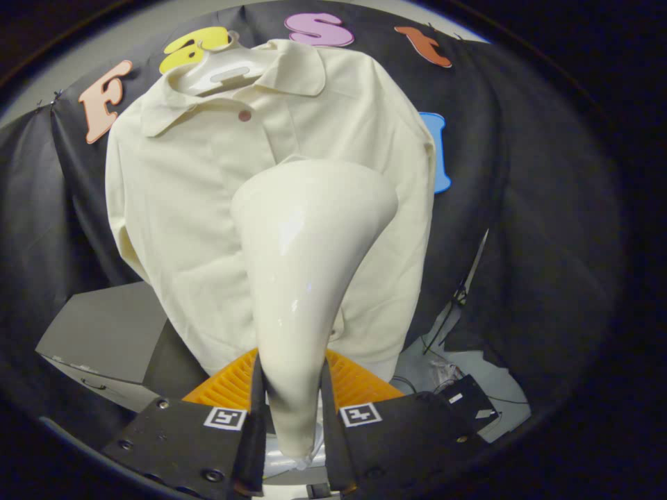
The depth of the point at (x=392, y=148) is 211 mm.
Between the point at (x=349, y=103) and the point at (x=451, y=364), the more distant from the lens is the point at (x=451, y=364).
The depth of the point at (x=483, y=296) is 914 mm.
Taking the point at (x=357, y=326) as the reference, the point at (x=461, y=272) is farther away by 496 mm.
The image puts the point at (x=280, y=352) at a depth of 102 mm.
The vector from the point at (x=451, y=364) to the point at (x=461, y=272) has a length of 656 mm.
